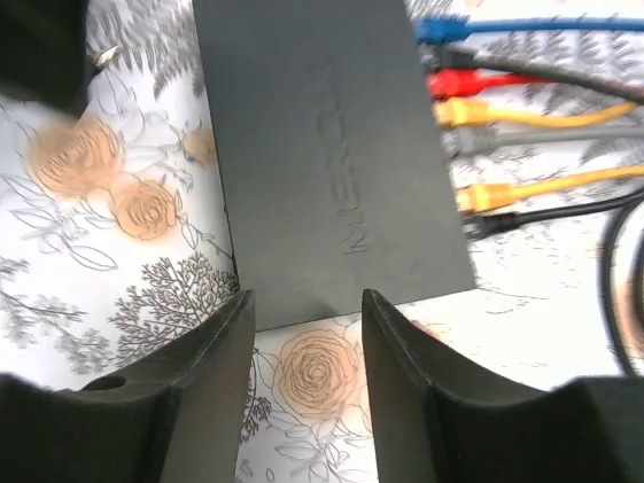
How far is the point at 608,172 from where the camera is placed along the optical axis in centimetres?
23.7

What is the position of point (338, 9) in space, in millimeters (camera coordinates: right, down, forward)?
(7, -106, 206)

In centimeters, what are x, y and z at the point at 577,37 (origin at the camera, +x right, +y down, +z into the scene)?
(14.5, -11.6, 25.6)

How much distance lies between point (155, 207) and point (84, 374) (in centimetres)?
7.6

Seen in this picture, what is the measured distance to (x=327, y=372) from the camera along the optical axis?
0.199m

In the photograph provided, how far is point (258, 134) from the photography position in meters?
0.188

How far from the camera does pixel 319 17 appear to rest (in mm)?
204

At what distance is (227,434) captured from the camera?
10.2 cm

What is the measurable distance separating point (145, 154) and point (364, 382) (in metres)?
0.143

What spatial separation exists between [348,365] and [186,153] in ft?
0.399

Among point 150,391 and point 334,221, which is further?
point 334,221

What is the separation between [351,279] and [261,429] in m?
0.075

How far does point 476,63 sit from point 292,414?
0.620 feet

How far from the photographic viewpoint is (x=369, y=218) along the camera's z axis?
7.47 inches

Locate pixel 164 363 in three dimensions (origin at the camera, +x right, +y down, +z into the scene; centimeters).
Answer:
(-3.0, 2.3, 8.6)

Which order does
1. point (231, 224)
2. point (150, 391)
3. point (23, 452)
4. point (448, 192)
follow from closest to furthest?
point (23, 452), point (150, 391), point (231, 224), point (448, 192)

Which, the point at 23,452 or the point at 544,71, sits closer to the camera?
the point at 23,452

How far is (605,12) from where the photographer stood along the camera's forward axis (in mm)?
263

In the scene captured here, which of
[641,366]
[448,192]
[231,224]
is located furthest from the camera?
[641,366]

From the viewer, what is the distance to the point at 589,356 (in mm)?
221

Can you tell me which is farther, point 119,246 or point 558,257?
point 558,257

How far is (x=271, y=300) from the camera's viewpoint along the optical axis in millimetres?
176

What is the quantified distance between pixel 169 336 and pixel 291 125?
0.340 feet
